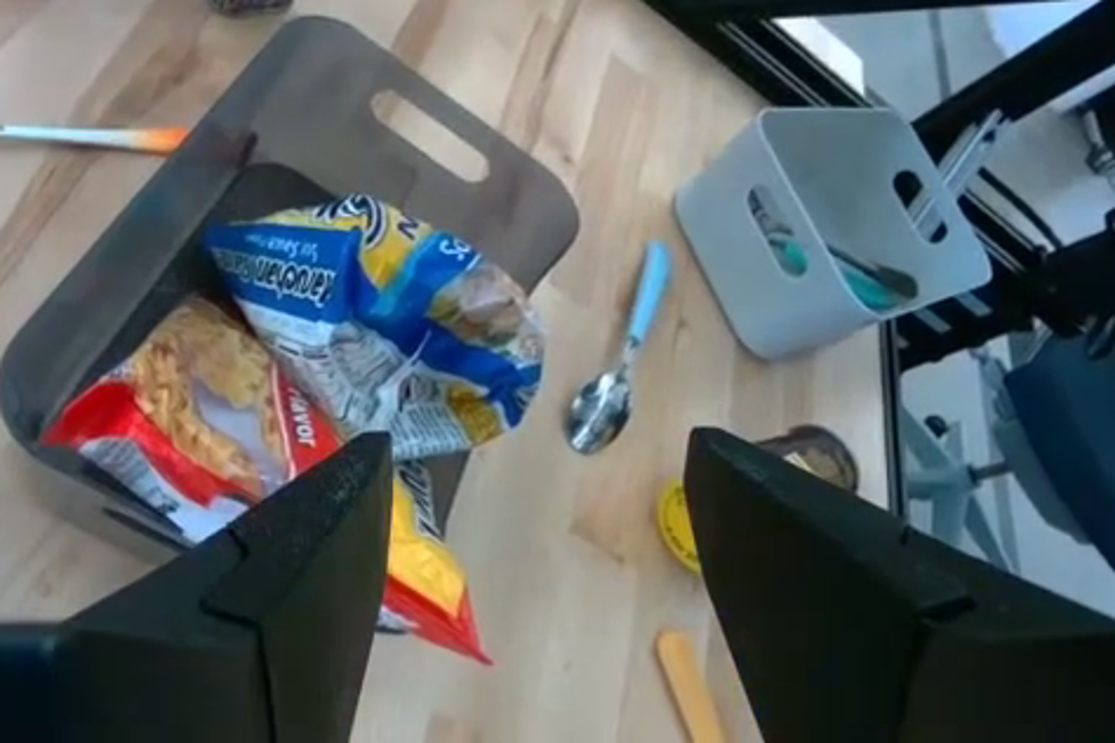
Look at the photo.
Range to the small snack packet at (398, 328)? about 225 millimeters
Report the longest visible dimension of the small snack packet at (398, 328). about 99 millimeters
